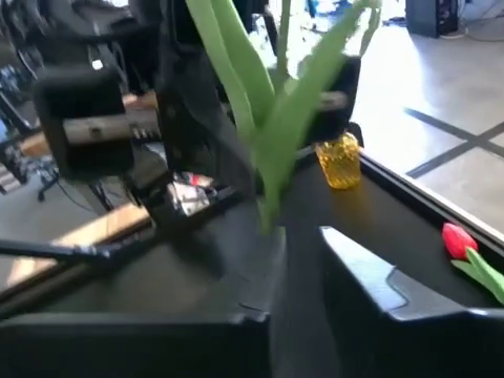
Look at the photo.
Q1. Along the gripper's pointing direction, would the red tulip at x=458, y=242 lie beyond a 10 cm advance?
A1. yes

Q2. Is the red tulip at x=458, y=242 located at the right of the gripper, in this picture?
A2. yes

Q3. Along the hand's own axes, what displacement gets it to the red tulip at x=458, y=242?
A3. 21.7 cm right / 15.9 cm down / 27.6 cm forward

